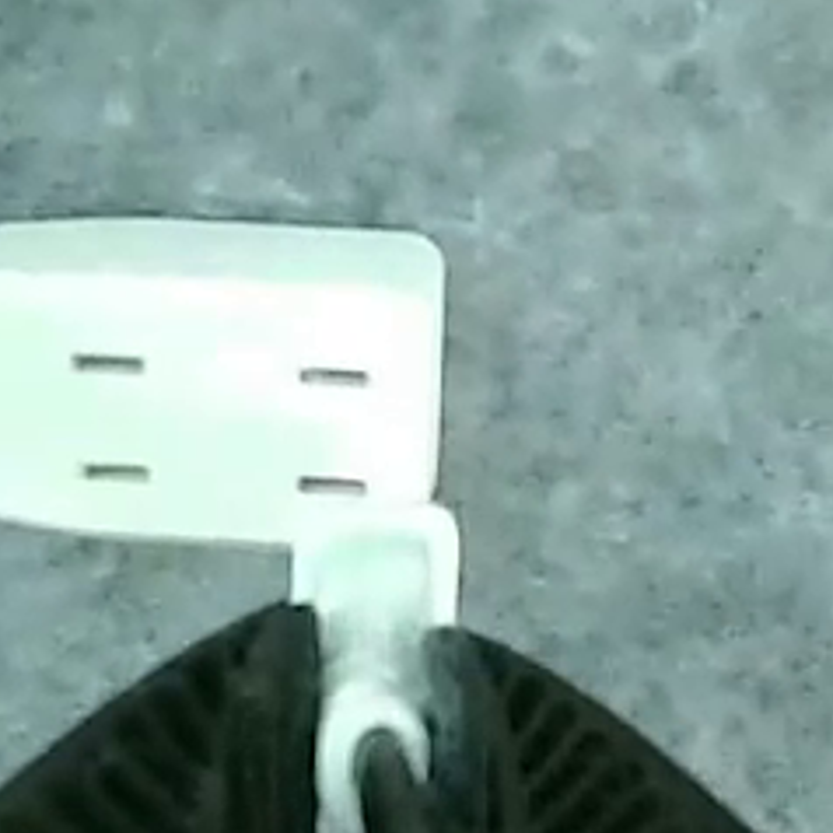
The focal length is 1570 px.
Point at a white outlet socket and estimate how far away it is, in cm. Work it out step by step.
Location: (180, 379)
Opposite edges: (155, 535), (171, 221)
Apparent size = √((171 - 155)² + (535 - 221)²) = 314 px
Actual size ≈ 3.1 cm
Distance = focal length × actual size / apparent size = 1570 × 3.1 / 314 = 15.5 cm
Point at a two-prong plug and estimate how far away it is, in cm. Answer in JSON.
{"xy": [376, 575], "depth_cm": 14.3}
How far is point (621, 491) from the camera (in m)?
0.176
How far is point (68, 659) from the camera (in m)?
0.185
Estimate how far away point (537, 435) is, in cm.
17.2
